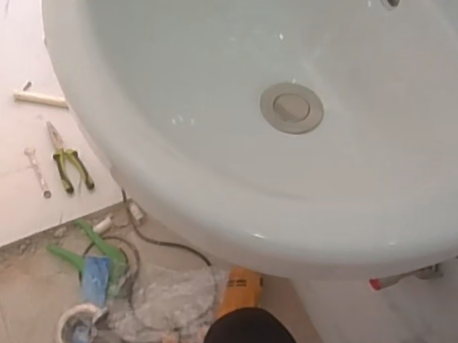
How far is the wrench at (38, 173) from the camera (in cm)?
115.8
